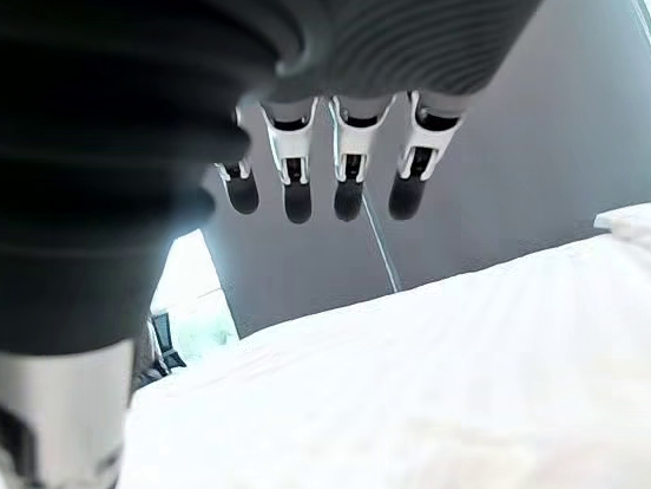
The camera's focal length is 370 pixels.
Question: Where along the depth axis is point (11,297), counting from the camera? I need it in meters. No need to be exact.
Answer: About 0.06 meters

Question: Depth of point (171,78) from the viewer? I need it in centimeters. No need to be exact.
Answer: About 6 centimeters

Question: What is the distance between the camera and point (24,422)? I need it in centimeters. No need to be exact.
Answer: About 7 centimeters

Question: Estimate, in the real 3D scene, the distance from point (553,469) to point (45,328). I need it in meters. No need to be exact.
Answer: About 0.24 meters

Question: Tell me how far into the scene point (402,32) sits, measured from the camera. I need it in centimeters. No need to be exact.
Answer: About 9 centimeters

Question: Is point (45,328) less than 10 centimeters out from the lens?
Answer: Yes

